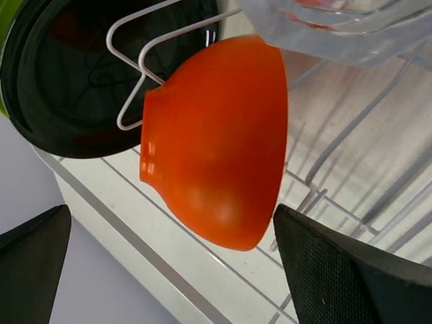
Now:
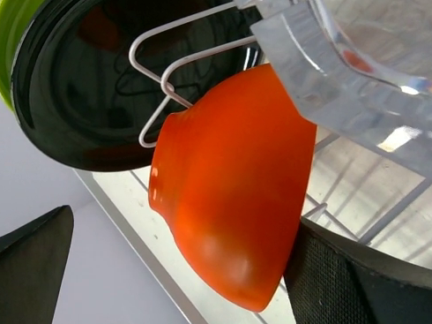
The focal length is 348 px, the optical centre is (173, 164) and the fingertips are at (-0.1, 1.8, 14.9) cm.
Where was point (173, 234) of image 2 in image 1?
[166, 200]
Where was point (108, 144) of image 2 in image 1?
[89, 132]
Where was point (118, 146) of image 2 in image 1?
[98, 133]
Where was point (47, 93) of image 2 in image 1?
[33, 85]
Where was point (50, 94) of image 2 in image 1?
[36, 87]
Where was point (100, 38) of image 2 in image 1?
[70, 37]
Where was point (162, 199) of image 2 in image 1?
[153, 170]
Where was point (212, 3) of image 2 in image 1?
out of view
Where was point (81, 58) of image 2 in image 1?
[57, 55]
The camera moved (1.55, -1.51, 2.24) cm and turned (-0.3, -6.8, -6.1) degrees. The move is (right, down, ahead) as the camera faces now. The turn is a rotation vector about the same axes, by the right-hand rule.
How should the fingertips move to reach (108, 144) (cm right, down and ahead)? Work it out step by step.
In image 1: (89, 132)
Lens distortion: small
Without the rotation = (89, 132) rotated by (0.3, 6.8, 6.1) degrees = (135, 124)
Shift in x = 135 - 108 = 27 px
Pixels from centre = 135 - 173 = -38 px
Depth = (focal length * move right - pixels from centre * move ahead) / shift = (348 * 1.55 - (-38) * 2.24) / 27 = (539.4 - (-85.12)) / 27 = 624.52 / 27 = 23.1 cm
Right of the camera = (x - centre x) * depth / focal length = (108 - 173) * 23.1 / 348 = -4.3 cm
Down from the camera = (y - centre y) * depth / focal length = (144 - 164) * 23.1 / 348 = -1.3 cm
Offset = (right, down, depth) - fingertips = (-4.3, -1.3, 23.1) - (-0.1, 1.8, 14.9) = (-4.2, -3.1, 8.2) cm
Is that point where the fingertips would close? no
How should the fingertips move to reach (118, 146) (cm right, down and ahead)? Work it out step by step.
In image 1: (98, 133)
Lens distortion: small
Without the rotation = (98, 133) rotated by (0.3, 6.8, 6.1) degrees = (144, 126)
Shift in x = 144 - 118 = 26 px
Pixels from centre = 144 - 173 = -29 px
Depth = (focal length * move right - pixels from centre * move ahead) / shift = (348 * 1.55 - (-29) * 2.24) / 26 = (539.4 - (-64.96)) / 26 = 604.36 / 26 = 23.2 cm
Right of the camera = (x - centre x) * depth / focal length = (118 - 173) * 23.2 / 348 = -3.7 cm
Down from the camera = (y - centre y) * depth / focal length = (146 - 164) * 23.2 / 348 = -1.2 cm
Offset = (right, down, depth) - fingertips = (-3.7, -1.2, 23.2) - (-0.1, 1.8, 14.9) = (-3.6, -3.0, 8.3) cm
Is that point where the fingertips would close? no
